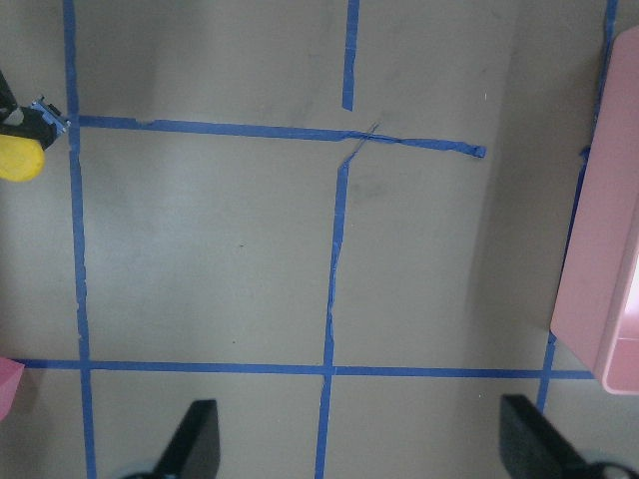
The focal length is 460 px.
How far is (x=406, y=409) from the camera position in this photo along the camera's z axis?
49.2 centimetres

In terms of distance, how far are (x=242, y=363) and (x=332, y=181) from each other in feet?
0.672

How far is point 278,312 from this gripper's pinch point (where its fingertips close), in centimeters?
30.5

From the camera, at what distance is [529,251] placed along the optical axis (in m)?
0.464

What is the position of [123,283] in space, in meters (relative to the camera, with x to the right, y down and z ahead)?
(-0.189, 0.041, 0.444)

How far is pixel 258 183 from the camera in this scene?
432 mm

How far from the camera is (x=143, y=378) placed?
0.466 meters

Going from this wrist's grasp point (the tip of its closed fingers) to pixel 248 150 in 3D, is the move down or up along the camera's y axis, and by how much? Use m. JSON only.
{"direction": "up", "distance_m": 0.141}

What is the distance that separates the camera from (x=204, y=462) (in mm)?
129

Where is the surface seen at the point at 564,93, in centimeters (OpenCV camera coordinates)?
(22.8, -13.8, 43.3)

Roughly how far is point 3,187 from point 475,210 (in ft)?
1.444

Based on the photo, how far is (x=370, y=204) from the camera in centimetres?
44.3

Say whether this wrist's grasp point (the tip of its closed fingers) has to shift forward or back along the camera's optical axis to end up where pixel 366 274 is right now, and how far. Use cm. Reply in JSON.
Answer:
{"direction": "forward", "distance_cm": 29.8}

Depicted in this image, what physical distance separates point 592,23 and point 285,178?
31.5 centimetres

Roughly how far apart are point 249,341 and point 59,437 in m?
0.221

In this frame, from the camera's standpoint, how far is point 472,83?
1.396 feet

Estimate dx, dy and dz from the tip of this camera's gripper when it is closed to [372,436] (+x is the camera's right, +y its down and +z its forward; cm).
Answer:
(4.4, 15.2, 33.6)

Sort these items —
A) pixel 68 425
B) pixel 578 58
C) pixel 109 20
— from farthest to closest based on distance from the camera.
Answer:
pixel 68 425 → pixel 578 58 → pixel 109 20

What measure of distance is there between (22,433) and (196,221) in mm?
288

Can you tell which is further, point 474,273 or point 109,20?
point 474,273

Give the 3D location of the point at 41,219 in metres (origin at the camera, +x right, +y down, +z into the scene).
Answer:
(-0.258, -0.020, 0.427)

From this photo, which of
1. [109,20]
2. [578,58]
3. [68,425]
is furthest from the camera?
[68,425]

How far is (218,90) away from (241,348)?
249mm

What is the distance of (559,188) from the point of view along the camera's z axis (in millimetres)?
452

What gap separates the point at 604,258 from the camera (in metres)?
0.405

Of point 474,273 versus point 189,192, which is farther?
point 474,273

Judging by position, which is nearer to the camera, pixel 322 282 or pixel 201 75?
pixel 201 75
